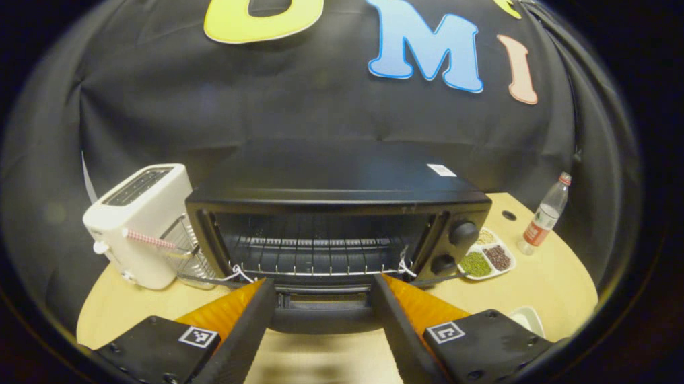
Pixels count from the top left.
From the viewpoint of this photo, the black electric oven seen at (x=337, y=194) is 8.1 inches away.
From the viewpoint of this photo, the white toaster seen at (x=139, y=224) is 7.7 inches away.
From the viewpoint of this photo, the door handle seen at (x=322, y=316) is 5.5 inches away.
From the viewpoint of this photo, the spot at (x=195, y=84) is 14.2 inches away.
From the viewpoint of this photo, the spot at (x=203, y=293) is 10.3 inches away.
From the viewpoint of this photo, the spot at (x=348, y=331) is 5.6 inches away.
